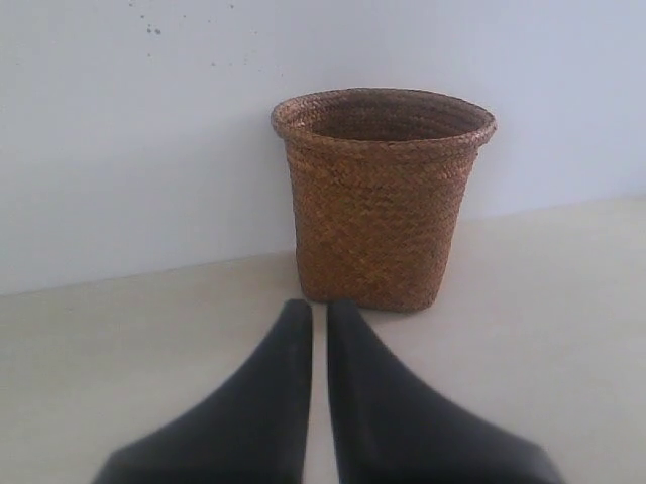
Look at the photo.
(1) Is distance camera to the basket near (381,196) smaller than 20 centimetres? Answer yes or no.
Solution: No.
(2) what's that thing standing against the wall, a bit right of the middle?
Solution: a brown woven basket
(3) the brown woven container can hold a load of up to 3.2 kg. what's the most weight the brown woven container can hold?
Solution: it can hold up to 3.2 kg.
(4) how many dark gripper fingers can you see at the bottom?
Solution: there are two gripper fingers.
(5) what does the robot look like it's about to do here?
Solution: probably reach for the woven container
